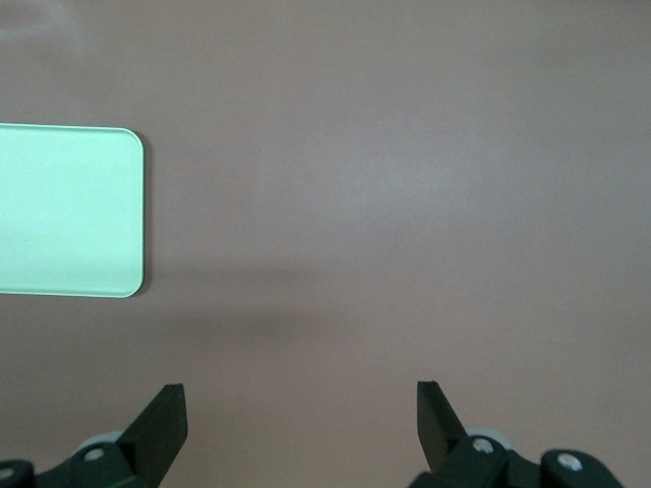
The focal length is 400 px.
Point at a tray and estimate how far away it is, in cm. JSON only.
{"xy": [71, 180], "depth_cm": 61.4}
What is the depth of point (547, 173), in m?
0.610
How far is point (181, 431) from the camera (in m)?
0.147
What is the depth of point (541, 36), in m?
0.593
